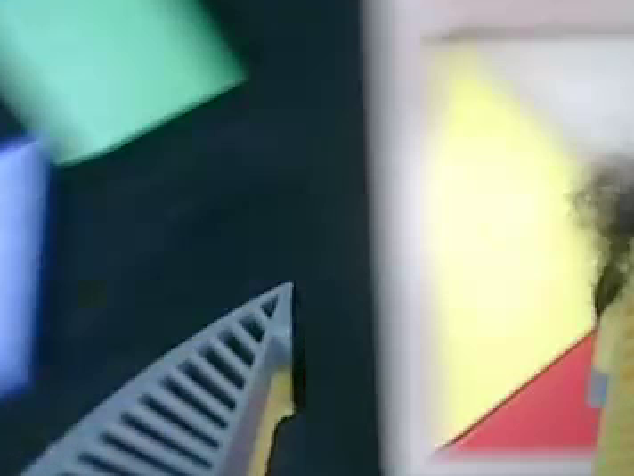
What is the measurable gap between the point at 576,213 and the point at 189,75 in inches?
3.31

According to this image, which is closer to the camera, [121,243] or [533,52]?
[533,52]

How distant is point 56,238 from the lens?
178 millimetres

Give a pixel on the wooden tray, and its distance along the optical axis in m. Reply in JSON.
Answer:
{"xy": [394, 214], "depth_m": 0.171}

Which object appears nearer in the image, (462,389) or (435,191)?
(435,191)

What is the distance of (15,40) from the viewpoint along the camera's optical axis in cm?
15.6

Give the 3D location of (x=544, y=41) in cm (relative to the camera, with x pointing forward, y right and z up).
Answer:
(15.1, 4.3, 3.7)

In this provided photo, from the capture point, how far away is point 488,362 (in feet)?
0.612

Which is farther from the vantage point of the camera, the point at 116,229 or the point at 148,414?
the point at 116,229

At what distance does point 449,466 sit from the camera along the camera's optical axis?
202 millimetres

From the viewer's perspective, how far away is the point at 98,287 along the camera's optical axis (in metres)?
0.183

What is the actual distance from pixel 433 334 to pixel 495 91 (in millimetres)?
58

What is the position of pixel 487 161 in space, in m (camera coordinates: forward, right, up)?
(0.162, 0.034, 0.015)

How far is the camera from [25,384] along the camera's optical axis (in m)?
0.195

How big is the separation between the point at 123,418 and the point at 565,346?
0.381ft

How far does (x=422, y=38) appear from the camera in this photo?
153 millimetres

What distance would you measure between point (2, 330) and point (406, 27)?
0.113 meters

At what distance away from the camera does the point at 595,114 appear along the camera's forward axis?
0.520ft
